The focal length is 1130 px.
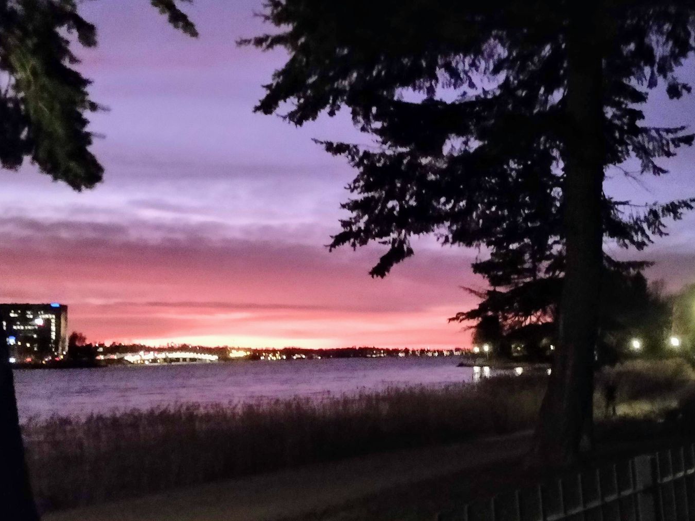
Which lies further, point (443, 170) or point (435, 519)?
point (443, 170)

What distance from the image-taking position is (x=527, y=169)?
1694cm

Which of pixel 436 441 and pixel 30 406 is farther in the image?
pixel 30 406

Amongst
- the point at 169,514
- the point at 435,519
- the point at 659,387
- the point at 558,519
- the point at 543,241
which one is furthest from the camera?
the point at 659,387

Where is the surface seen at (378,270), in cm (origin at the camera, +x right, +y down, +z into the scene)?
(53, 17, 1904)

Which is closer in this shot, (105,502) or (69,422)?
(105,502)

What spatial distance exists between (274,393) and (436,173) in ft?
161

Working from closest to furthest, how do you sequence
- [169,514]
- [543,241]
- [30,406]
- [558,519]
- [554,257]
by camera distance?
[558,519] < [169,514] < [543,241] < [554,257] < [30,406]

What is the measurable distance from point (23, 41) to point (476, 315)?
83.6 feet

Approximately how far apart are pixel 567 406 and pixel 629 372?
30594 mm

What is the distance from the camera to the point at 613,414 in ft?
91.1

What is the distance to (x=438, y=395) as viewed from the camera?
27.4 m

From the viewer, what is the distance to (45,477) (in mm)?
16909

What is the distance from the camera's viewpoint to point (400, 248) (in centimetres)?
1885

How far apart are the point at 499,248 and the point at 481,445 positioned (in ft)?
14.4

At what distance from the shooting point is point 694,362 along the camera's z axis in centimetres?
6522

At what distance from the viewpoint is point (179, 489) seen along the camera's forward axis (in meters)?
16.9

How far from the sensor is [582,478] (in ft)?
22.5

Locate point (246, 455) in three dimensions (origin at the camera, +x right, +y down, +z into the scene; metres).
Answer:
(-1.69, 3.26, 19.05)

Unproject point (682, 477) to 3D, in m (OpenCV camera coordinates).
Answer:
(2.48, 1.61, 8.36)

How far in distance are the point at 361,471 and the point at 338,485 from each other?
75.4 inches

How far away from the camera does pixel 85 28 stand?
12.4 meters

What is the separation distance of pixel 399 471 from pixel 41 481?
535 centimetres
